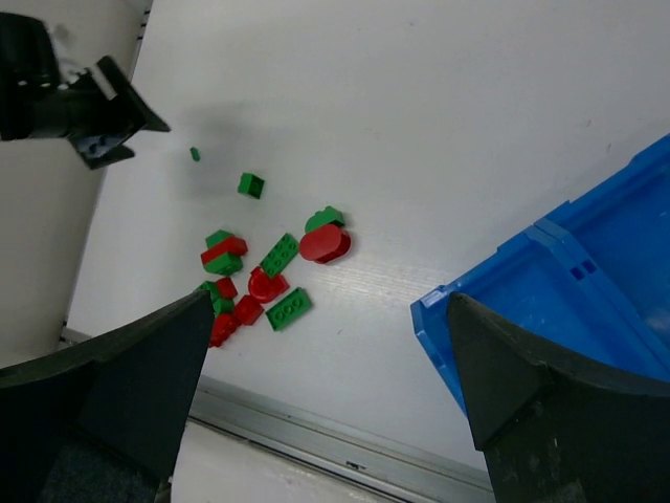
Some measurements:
(1) State the distance between the gripper fingertips and the green lego at pixel (285,250). In meters, please. A rough figure will do. Tell me briefly.
Solution: roughly 0.44 metres
